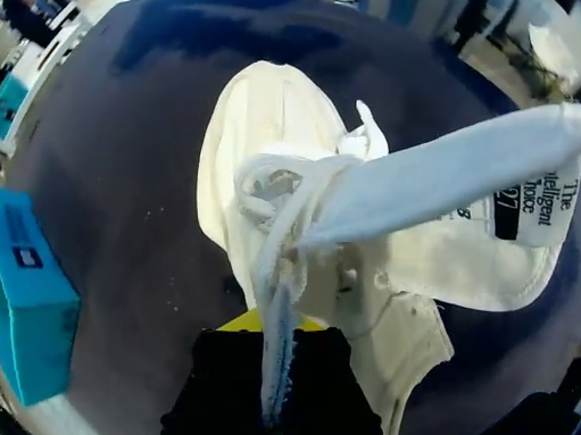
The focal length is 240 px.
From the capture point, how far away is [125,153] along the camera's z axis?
0.923 ft

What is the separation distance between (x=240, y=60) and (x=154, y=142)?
0.17 m

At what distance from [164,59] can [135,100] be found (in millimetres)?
90

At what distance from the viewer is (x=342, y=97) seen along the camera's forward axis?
10.41 inches

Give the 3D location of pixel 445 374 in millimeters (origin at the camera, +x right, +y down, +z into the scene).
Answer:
(197, 195, 205)

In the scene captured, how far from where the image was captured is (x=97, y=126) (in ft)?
0.98

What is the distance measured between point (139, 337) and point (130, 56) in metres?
0.51

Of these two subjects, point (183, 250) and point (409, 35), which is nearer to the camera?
point (183, 250)

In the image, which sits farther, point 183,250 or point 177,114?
point 177,114

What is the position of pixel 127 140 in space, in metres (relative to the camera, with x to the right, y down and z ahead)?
(-0.240, -0.115, 0.285)

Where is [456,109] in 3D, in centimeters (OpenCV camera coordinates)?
(23.4, -14.7, 25.1)

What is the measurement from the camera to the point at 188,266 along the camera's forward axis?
0.821 ft

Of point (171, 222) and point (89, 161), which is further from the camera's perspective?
point (89, 161)

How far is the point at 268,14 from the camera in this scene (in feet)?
0.99

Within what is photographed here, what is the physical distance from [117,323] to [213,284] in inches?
6.75

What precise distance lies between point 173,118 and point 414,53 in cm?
37.1

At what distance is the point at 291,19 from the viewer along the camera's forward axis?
0.963 feet

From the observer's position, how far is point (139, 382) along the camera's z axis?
23.2cm

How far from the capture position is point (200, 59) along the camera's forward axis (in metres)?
0.29

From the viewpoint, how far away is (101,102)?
0.31 metres

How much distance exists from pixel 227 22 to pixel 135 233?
0.38 metres
